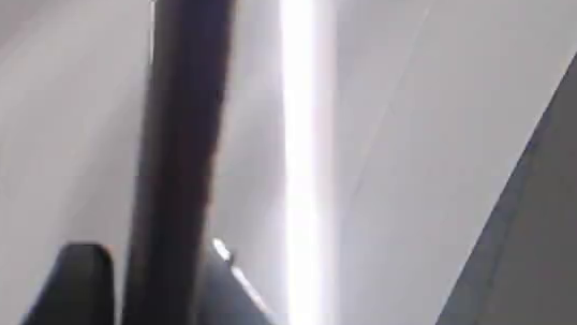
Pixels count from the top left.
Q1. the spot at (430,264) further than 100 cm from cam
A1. Yes.

